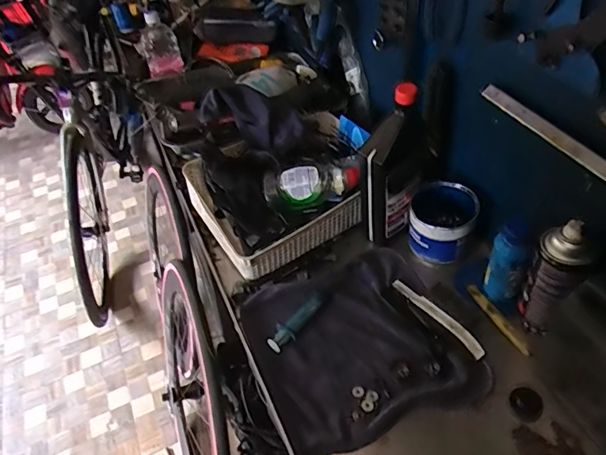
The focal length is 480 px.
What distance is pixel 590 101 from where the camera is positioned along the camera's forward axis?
20.08 inches

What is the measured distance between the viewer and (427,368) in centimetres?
63.6

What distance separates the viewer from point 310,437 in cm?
57.8

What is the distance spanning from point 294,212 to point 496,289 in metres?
0.333

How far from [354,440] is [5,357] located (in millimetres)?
1628

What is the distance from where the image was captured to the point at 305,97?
1030 millimetres

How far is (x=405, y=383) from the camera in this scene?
0.625m

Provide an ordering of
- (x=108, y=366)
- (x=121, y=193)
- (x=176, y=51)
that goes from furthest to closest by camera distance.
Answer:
(x=121, y=193)
(x=108, y=366)
(x=176, y=51)

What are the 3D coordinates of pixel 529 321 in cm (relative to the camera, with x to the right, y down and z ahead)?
(30.5, 12.6, 64.4)

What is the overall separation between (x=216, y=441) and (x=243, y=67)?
33.93 inches

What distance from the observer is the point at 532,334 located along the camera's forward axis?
0.651 metres

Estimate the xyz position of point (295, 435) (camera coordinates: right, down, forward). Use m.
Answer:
(-0.009, 0.252, 0.580)

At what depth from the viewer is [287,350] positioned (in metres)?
0.670

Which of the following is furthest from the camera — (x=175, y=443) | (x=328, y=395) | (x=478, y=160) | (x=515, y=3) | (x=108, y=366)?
(x=108, y=366)

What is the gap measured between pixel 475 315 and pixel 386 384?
0.551ft

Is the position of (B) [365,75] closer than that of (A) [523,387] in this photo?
No

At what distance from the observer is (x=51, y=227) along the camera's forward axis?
7.224 feet

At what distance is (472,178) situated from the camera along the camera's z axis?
731mm

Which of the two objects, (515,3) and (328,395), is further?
(328,395)

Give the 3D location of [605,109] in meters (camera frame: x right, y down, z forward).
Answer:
(0.318, -0.124, 0.503)

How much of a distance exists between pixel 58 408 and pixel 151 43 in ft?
3.940

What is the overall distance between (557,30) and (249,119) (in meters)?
0.531
